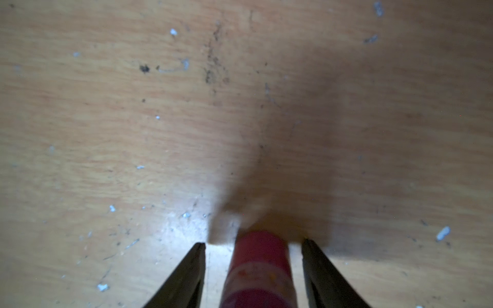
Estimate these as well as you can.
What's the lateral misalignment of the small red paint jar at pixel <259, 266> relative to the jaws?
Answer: Right: 0.4 cm
